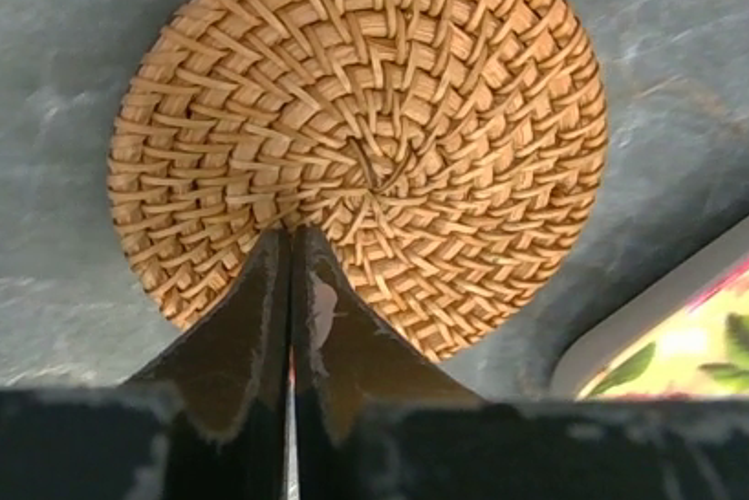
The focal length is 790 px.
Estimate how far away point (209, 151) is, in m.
0.139
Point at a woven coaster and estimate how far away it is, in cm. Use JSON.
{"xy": [361, 99], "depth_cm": 14.0}
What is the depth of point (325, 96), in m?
0.139
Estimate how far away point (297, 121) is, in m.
0.139
